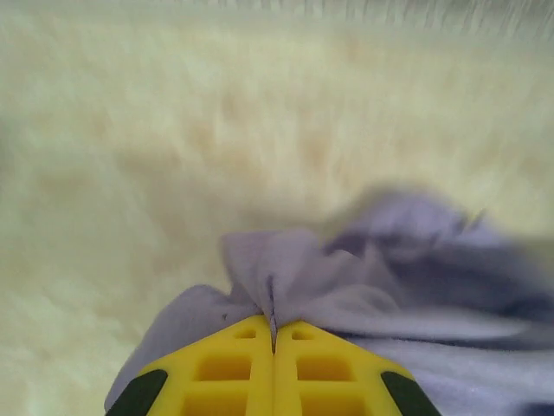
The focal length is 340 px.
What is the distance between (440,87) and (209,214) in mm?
374

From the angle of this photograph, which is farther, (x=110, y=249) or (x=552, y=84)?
(x=552, y=84)

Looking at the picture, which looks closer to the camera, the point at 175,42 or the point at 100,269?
the point at 100,269

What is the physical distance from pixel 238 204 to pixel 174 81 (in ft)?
0.618

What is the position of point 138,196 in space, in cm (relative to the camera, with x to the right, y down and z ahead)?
(-13.5, -1.5, 34.5)

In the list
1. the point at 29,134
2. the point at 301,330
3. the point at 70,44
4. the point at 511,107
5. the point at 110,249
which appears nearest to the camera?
the point at 301,330

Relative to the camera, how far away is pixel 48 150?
1.170 feet

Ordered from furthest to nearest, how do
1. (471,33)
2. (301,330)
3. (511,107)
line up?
(471,33)
(511,107)
(301,330)

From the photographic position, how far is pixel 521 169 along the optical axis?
426 mm

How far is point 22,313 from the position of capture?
11.16 inches

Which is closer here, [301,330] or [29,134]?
[301,330]

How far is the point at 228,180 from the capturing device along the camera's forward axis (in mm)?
366

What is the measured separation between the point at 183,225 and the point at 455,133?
361mm

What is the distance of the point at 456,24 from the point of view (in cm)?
49.7

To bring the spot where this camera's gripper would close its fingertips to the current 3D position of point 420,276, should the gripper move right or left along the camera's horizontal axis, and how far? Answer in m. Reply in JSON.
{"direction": "right", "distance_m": 0.137}

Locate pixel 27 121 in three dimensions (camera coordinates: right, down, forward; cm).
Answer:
(-26.8, -9.8, 37.0)

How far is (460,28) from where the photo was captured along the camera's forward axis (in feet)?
1.643

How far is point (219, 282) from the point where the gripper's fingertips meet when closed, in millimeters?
230

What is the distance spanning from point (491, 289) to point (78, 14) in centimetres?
59.1

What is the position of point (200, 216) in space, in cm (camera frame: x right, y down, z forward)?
(-7.1, 0.5, 34.3)

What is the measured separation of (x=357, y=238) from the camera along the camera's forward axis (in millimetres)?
335

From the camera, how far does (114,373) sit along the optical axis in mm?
272

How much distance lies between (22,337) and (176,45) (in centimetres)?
37.6

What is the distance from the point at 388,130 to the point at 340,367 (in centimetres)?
40.2

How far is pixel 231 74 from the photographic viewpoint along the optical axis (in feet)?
1.437

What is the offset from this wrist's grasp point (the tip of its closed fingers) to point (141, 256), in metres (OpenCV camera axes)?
(-0.122, 0.009, 0.224)

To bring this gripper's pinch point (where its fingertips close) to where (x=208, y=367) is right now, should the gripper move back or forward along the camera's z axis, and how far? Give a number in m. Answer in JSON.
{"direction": "back", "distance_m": 0.021}
